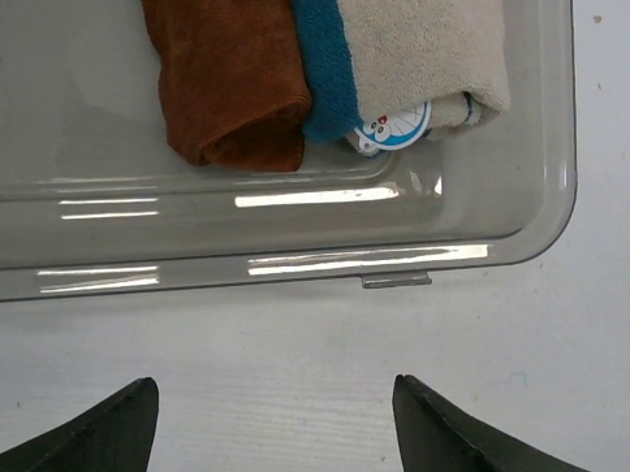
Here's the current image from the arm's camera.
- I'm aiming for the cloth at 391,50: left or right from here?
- I'm going with right.
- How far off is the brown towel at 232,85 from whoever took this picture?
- It's roughly 250 millimeters from the lens.
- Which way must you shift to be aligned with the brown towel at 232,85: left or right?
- Going by the photo, left.
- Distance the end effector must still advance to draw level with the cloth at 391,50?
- About 172 millimeters along the axis.
